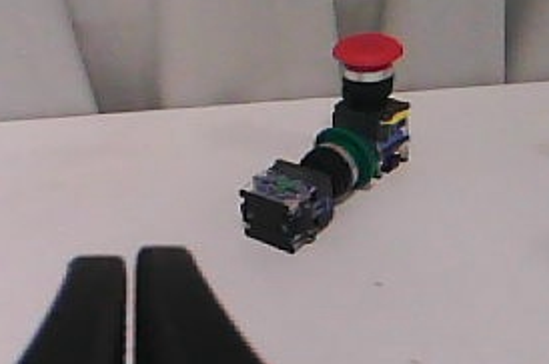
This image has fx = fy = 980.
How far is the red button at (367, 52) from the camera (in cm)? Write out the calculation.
Actual size: about 3.9 cm
Endpoints: (333, 52), (403, 52)
Size in the image = 403 - 333 = 70 px
Depth = focal length * actual size / size in the image = 980 * 3.9 / 70 = 54.6 cm
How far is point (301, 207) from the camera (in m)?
0.502
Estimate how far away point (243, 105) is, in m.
0.681
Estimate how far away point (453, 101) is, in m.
0.655
